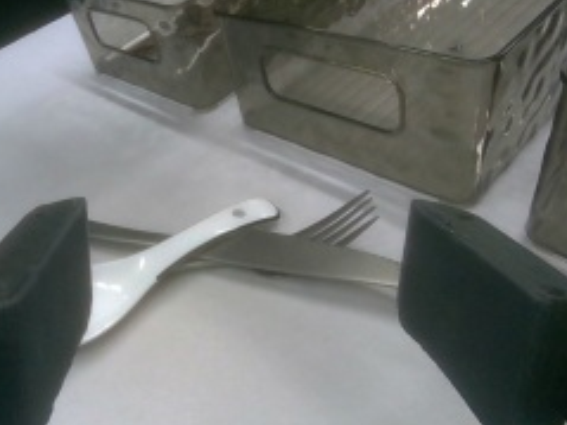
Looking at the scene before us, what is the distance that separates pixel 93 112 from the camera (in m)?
0.372

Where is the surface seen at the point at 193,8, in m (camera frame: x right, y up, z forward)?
(-0.054, 0.123, 0.302)

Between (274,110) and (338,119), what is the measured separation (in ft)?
0.153

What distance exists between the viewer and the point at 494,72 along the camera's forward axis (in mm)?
207

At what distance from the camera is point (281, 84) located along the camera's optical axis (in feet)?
0.948

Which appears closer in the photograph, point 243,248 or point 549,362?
point 549,362

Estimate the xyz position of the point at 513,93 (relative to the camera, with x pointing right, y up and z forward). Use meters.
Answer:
(0.094, 0.050, 0.230)

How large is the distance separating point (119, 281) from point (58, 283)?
0.162 metres

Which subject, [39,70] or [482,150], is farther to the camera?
[39,70]

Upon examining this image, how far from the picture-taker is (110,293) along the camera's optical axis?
9.09 inches

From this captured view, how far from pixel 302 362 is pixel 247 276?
0.051 m

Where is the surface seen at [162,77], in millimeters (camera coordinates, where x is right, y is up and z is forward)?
(-85, 96, 353)

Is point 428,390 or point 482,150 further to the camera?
point 482,150

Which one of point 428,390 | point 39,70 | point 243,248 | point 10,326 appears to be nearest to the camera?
point 10,326

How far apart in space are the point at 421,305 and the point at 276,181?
0.193m

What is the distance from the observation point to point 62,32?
501 millimetres

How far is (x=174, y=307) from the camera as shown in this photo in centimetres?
23.3

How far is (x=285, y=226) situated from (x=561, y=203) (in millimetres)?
114

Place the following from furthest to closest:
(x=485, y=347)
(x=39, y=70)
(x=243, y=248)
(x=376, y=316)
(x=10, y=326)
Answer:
1. (x=39, y=70)
2. (x=243, y=248)
3. (x=376, y=316)
4. (x=485, y=347)
5. (x=10, y=326)

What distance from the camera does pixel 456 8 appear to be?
1.307ft

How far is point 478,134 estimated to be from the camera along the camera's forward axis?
22.7 cm

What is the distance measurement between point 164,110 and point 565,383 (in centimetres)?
32.5

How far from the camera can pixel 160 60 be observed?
1.123 ft
